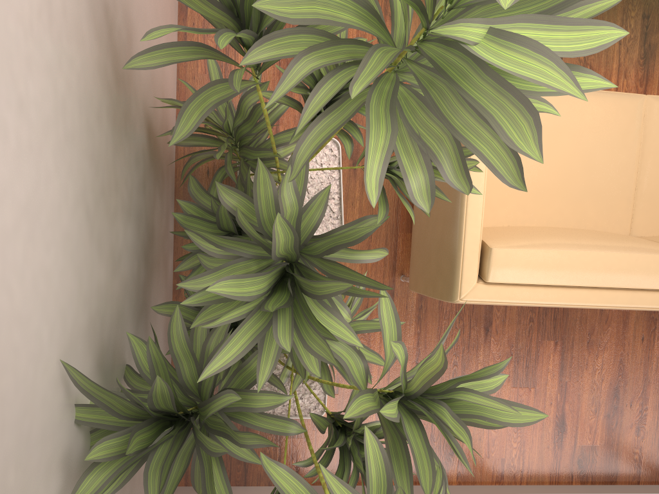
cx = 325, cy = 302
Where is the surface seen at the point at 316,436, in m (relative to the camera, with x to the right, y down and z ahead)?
(-0.04, 0.65, 2.76)

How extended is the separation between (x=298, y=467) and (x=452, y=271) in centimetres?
134

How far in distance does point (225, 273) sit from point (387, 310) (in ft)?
1.43

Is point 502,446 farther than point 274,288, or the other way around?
point 502,446

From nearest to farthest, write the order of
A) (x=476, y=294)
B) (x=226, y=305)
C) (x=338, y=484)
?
(x=338, y=484) < (x=226, y=305) < (x=476, y=294)

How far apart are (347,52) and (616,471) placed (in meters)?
2.77

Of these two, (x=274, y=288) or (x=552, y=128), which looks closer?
(x=274, y=288)

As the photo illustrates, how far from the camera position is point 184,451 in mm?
1557

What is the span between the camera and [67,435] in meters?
1.22

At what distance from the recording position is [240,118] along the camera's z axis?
1.91 m

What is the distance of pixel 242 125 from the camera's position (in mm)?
1950

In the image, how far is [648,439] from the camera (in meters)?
2.96

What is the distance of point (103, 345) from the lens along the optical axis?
148 cm

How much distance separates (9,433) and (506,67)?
0.95 meters

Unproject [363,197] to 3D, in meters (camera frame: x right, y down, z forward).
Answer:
(0.18, -0.49, 2.66)

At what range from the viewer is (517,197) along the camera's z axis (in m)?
2.32

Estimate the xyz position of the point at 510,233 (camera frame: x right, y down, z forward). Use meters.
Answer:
(0.67, -0.25, 2.07)

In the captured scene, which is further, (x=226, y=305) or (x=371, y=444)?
(x=226, y=305)

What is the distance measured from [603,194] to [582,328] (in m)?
0.77

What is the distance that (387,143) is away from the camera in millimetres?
1037

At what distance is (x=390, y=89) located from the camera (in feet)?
3.54

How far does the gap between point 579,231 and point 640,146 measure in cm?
55

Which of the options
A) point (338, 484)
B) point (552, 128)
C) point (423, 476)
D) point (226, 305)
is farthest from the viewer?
point (552, 128)
